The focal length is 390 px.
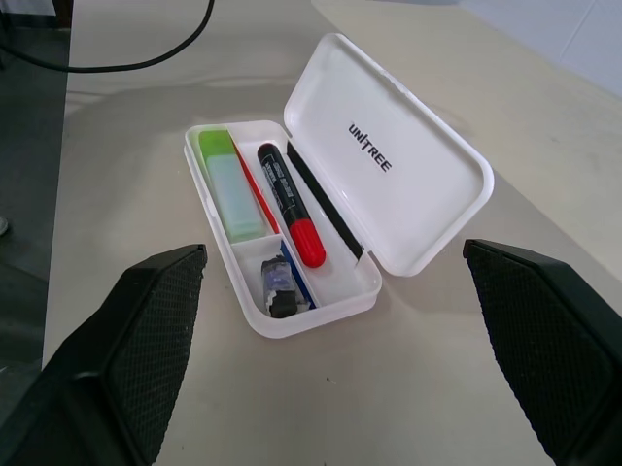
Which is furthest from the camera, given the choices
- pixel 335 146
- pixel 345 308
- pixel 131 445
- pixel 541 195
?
pixel 541 195

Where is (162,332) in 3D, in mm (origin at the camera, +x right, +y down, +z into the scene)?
(-27, 19, 72)

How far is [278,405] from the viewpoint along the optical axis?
0.196m

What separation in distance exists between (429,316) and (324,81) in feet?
0.685

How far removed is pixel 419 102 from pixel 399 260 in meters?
0.104

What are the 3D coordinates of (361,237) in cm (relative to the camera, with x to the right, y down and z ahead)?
(3.8, 0.4, 28.0)

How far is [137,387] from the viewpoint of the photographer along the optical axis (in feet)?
0.204

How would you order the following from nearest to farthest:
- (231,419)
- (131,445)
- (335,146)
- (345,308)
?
(131,445) < (231,419) < (345,308) < (335,146)

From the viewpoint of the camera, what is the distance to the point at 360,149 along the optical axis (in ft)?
0.943

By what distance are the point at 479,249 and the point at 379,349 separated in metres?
0.150

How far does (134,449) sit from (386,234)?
0.223 m

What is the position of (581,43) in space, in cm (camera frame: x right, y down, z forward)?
(50.4, -35.0, 70.3)

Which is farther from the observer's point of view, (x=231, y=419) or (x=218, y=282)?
(x=218, y=282)

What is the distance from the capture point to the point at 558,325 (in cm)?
6.7

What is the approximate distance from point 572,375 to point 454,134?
0.189 meters

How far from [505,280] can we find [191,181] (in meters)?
0.277

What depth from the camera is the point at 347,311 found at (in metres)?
0.238

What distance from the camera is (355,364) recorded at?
8.67 inches

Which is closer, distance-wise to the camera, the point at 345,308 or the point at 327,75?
the point at 345,308

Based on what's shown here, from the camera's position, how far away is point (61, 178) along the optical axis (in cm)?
29.2

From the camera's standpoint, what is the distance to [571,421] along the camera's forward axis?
0.063m

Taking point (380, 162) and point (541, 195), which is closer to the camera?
point (380, 162)

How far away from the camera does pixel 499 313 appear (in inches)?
3.39
